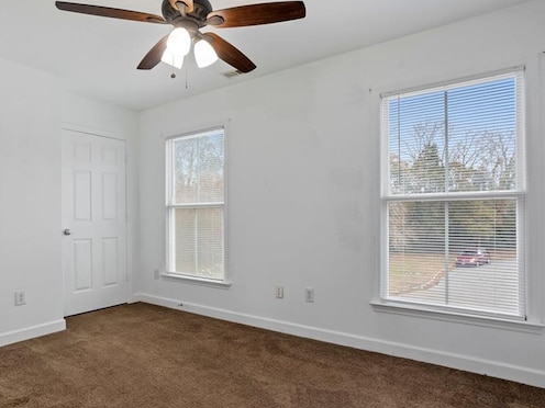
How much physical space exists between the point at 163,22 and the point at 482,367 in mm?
2983

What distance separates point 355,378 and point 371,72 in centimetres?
232

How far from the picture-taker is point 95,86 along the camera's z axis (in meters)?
3.73

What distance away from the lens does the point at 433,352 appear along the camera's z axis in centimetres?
276

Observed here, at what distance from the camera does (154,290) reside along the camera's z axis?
14.6ft

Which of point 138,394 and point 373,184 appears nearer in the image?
point 138,394

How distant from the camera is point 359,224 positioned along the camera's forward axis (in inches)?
121

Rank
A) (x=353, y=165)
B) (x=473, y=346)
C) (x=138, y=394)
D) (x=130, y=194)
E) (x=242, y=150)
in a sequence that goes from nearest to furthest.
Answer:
(x=138, y=394), (x=473, y=346), (x=353, y=165), (x=242, y=150), (x=130, y=194)

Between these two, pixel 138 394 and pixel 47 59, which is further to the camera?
pixel 47 59

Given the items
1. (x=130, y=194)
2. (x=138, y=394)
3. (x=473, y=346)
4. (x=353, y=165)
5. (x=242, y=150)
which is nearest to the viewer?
(x=138, y=394)

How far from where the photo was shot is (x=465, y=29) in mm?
2716

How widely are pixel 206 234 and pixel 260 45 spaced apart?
205cm

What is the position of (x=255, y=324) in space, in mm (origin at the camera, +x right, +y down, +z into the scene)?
(-173, 1177, 3594)

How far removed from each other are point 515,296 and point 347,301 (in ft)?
3.76

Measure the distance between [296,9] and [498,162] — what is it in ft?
5.76

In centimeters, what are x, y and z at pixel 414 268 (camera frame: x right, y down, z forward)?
(108, 49, 289)

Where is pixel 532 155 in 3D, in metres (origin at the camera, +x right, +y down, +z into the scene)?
(1.66, -0.31, 2.49)

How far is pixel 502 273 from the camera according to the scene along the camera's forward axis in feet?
8.52

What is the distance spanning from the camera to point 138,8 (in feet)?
7.72

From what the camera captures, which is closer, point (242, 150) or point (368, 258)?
point (368, 258)

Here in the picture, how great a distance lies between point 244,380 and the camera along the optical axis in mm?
2441

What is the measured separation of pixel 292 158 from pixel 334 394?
77.4 inches

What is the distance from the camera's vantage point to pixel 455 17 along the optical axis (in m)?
2.67
